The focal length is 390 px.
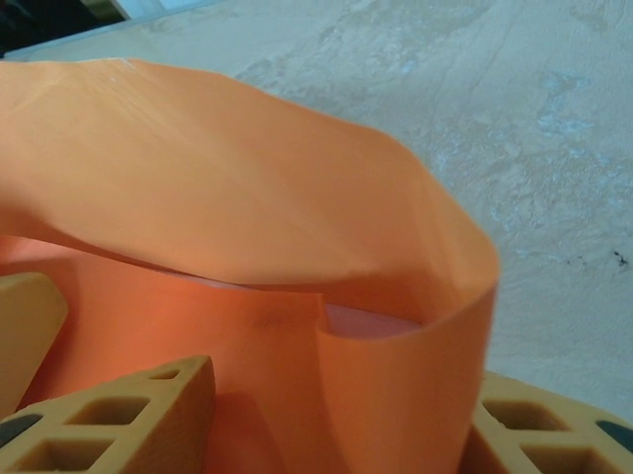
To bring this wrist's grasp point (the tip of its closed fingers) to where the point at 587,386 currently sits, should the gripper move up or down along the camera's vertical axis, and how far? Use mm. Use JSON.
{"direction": "down", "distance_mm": 42}

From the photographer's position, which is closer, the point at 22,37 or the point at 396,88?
the point at 396,88

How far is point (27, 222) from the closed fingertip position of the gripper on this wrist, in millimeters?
107

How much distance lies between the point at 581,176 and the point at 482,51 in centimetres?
13.0

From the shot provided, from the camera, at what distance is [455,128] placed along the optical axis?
11.06 inches

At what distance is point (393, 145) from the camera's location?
0.28 m

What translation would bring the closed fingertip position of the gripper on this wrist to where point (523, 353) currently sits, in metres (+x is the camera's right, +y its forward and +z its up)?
(0.112, 0.115, -0.030)

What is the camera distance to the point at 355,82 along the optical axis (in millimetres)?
332

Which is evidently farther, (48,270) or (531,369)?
(531,369)

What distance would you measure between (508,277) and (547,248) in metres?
0.03

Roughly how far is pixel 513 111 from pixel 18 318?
0.30 m

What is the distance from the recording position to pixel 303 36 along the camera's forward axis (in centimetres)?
38.0

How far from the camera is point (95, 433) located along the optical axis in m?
0.06

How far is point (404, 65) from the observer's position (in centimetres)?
32.3

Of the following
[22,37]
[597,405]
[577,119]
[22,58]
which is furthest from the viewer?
[22,37]

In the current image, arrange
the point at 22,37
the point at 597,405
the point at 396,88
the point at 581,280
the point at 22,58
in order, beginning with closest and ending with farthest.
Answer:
the point at 597,405 → the point at 581,280 → the point at 396,88 → the point at 22,58 → the point at 22,37

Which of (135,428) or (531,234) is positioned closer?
(135,428)

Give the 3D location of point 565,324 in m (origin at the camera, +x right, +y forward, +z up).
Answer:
(0.135, 0.208, -0.048)

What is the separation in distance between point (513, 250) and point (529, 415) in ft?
0.59

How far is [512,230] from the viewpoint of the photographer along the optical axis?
23.8cm

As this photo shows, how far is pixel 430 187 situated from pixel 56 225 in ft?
0.70

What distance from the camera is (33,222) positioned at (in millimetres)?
126

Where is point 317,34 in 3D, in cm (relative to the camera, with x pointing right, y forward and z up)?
(0.4, 37.4, 19.4)

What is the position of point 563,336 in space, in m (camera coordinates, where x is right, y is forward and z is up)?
(0.133, 0.206, -0.054)

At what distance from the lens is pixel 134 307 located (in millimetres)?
134

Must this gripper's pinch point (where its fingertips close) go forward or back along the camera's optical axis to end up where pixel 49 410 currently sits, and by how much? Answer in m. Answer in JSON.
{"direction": "back", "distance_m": 0.027}

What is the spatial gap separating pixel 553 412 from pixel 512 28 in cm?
32.7
